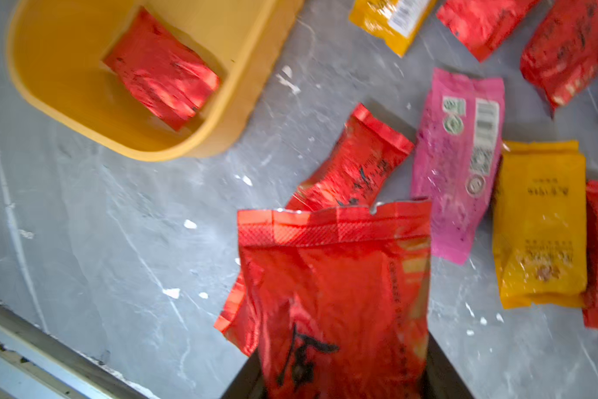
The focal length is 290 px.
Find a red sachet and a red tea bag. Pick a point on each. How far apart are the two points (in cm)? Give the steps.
Red sachet: at (483, 11), depth ≈ 22.7 cm
Red tea bag: at (162, 72), depth ≈ 23.2 cm
Difference in the image plane ≈ 25.7 cm
Depth difference = 23.2 − 22.7 = 0.5 cm
Distance = √(difference in the image plane² + depth difference²) = √(25.7² + 0.5²) = 25.7 cm
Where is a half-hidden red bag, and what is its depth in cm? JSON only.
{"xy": [370, 150], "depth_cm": 21.9}
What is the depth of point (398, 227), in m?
0.082
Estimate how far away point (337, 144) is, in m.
0.227
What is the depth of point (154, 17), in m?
0.251
